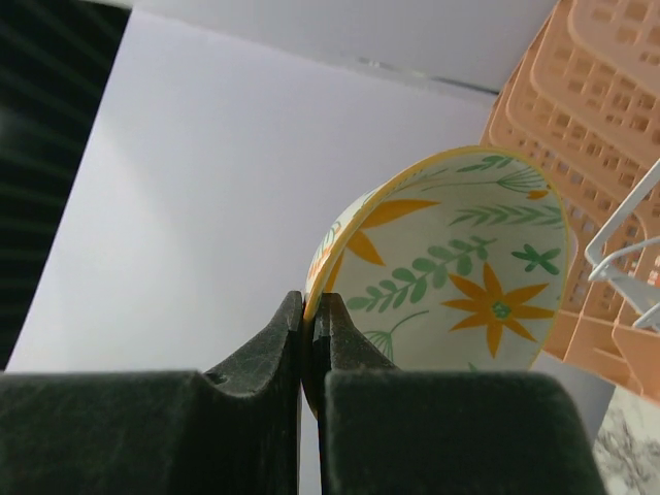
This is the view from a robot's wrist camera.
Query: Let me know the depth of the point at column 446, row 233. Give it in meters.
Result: I'd estimate 0.176 meters.
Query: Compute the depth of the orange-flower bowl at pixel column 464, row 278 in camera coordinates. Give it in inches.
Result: Estimated at 7.2 inches.
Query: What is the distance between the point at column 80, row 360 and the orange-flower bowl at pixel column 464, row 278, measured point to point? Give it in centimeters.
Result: That's roughly 75.2 centimeters.
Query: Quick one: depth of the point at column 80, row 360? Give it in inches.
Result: The depth is 28.0 inches.
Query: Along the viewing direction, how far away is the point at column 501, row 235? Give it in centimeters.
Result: Close to 17.8 centimeters.
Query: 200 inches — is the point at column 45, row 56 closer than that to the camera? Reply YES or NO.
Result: YES
